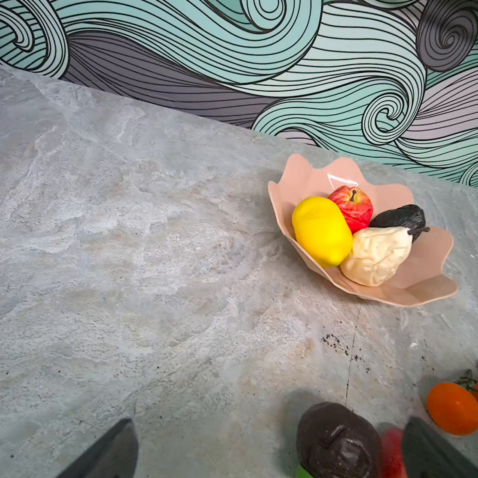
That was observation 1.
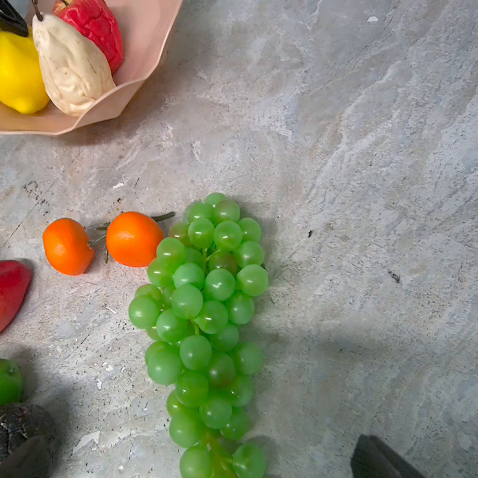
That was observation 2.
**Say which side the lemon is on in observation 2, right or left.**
Left.

